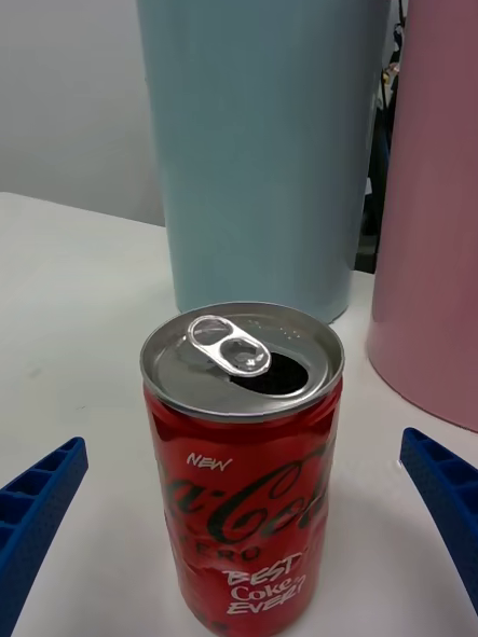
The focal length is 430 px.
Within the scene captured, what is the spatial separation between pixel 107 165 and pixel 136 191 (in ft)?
0.55

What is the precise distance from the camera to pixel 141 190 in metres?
1.71

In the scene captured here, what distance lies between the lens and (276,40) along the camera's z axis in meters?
0.21

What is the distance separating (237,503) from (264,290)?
0.656ft

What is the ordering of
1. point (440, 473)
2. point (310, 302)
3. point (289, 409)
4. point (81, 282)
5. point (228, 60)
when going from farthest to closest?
point (81, 282) > point (310, 302) > point (228, 60) > point (440, 473) > point (289, 409)

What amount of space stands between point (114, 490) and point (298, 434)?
0.13 m

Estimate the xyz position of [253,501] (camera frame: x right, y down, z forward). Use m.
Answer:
(0.003, 0.045, 0.102)

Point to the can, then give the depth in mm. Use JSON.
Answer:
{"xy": [245, 473], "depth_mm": 97}

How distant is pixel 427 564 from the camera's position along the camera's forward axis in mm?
160

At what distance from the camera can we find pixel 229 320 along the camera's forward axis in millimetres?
125

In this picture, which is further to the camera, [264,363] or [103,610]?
[103,610]

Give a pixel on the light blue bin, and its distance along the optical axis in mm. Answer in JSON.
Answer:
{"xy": [262, 140], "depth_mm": 240}

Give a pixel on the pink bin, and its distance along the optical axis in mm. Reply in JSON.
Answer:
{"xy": [452, 194], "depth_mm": 184}

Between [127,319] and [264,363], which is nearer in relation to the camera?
[264,363]

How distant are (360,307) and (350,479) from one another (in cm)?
17.5

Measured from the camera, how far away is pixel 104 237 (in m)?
0.51

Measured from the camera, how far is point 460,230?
18.6 cm

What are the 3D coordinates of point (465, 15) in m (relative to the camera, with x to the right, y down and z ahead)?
(0.085, -0.114, 0.159)

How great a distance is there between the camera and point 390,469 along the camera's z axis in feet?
0.66

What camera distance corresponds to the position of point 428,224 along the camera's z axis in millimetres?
198
